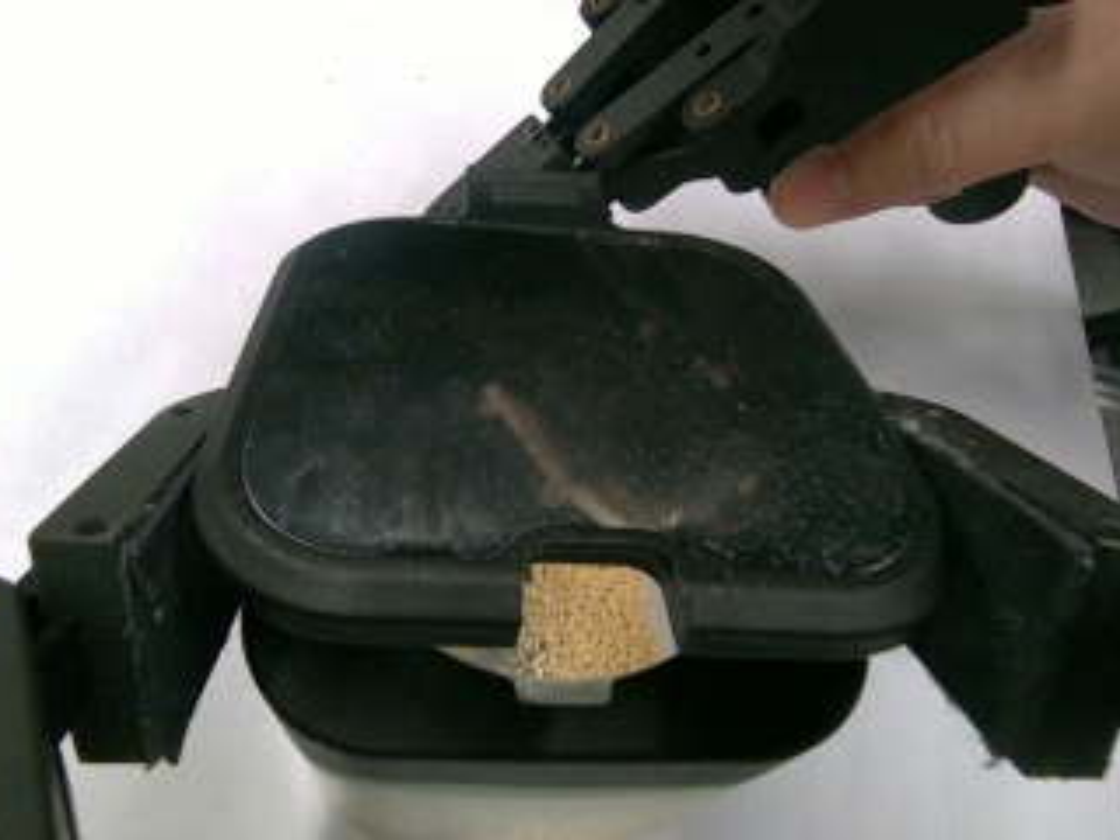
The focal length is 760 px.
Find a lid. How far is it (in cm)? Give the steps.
Location: (526, 393)
Endpoints: (216, 426), (902, 448)
Size in the image = sqrt((902 - 216)^2 + (448 - 426)^2) = 686 px
Physical size ≈ 7.1 cm
Depth = focal length * physical size / size in the image = 760 * 7.1 / 686 = 7.9 cm
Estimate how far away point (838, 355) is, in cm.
8.9
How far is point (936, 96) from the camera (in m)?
0.14
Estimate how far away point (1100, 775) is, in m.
0.07
